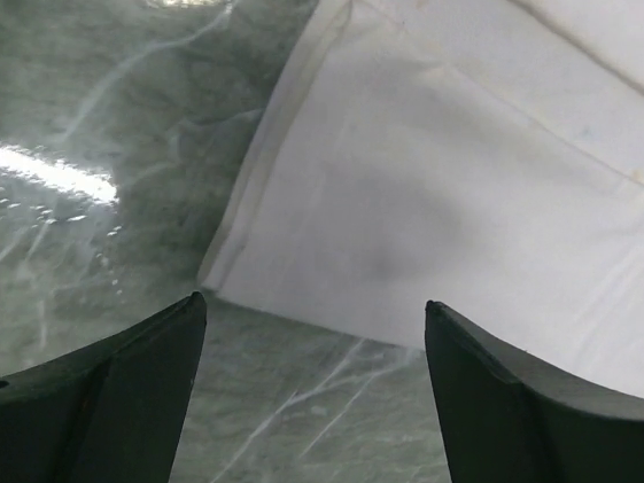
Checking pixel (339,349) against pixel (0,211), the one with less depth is pixel (0,211).
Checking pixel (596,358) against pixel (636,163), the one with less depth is pixel (636,163).
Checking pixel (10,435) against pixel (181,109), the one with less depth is pixel (10,435).
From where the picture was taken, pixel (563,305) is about 22.7 cm away.
